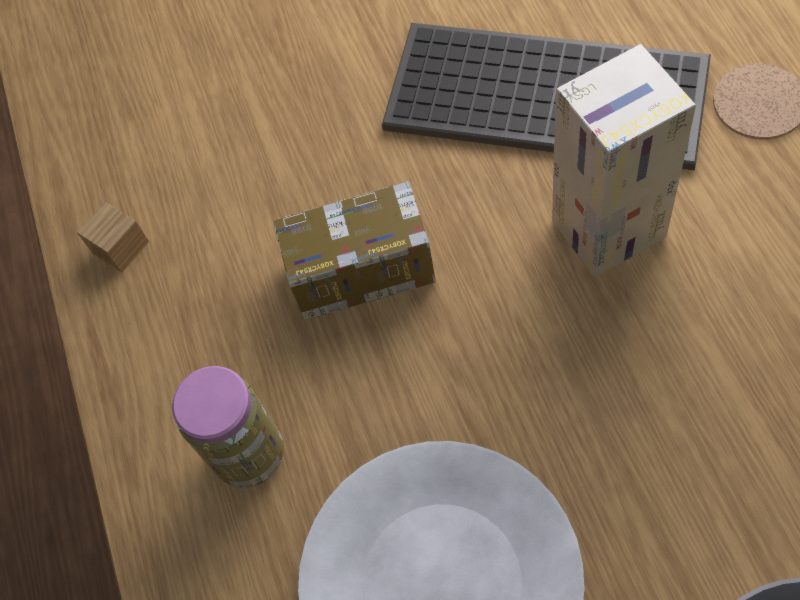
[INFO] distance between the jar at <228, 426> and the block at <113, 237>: 27.9 centimetres
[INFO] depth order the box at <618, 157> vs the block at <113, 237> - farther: the block
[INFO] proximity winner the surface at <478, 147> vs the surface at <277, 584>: the surface at <277, 584>
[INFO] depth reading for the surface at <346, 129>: 104.4 centimetres
